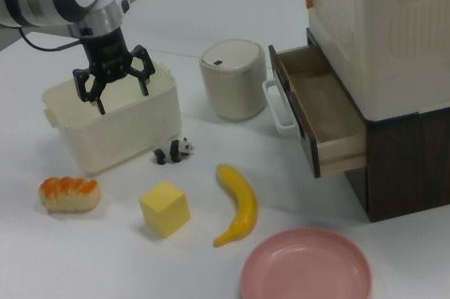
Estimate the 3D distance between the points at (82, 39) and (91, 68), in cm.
5.6
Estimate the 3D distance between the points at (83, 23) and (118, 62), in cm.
11.2
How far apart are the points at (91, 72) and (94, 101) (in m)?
0.060
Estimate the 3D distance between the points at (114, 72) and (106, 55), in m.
0.056
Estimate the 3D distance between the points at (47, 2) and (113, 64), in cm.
22.3
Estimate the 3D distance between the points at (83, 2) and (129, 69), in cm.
21.0
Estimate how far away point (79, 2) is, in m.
0.898
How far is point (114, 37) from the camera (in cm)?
102.9
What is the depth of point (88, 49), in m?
1.033
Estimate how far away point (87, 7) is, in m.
0.914
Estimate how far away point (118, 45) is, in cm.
104.0
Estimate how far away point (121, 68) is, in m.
1.075
